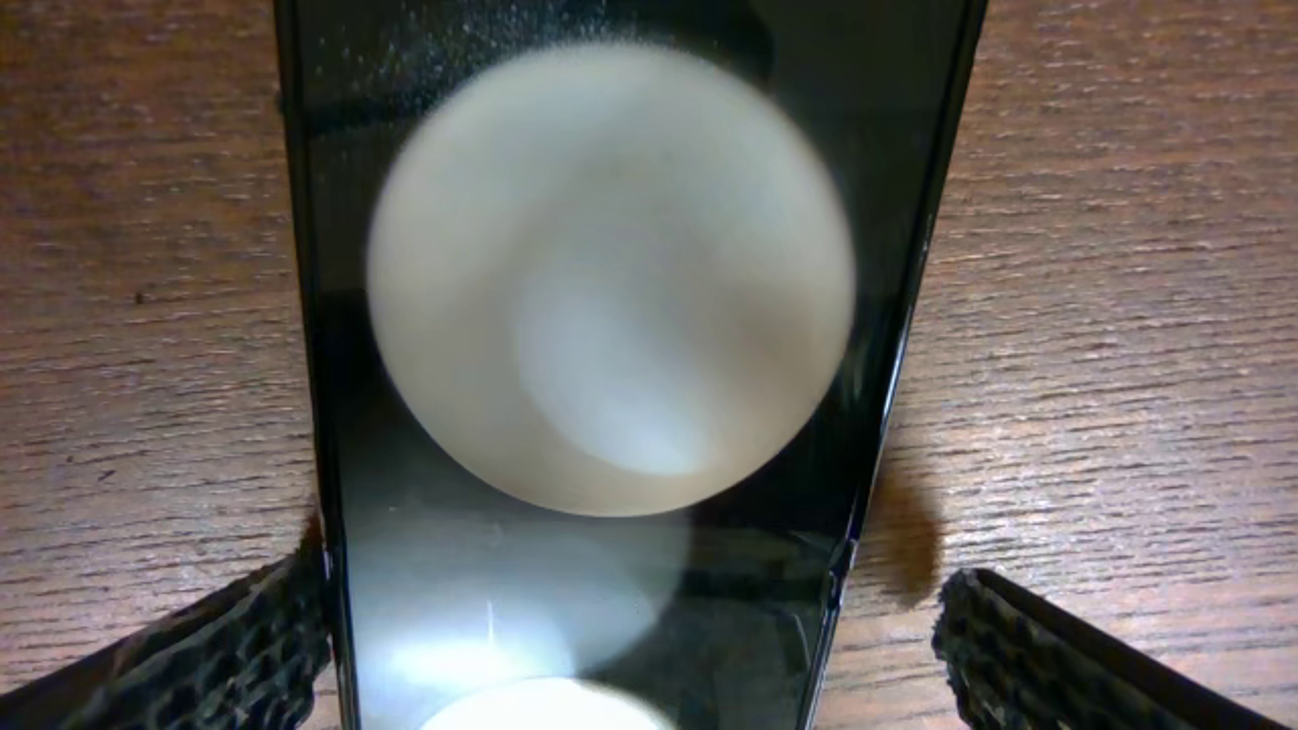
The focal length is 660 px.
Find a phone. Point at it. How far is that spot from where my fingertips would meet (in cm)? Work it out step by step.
Where the fingertips would meet: pixel (643, 599), depth ≈ 9.5 cm
Phone: pixel (670, 609), depth ≈ 9.9 cm
Forward = object depth − fingertip depth = 9.9 − 9.5 = 0.4 cm
Right of the fingertips ≈ 0.4 cm
Down from the fingertips ≈ 0.3 cm
Total distance = √(forward² + right² + down²) = √(0.4² + 0.4² + 0.3²) = 0.6 cm
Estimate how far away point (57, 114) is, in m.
0.075
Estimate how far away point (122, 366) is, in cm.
8.5
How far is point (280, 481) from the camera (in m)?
0.092
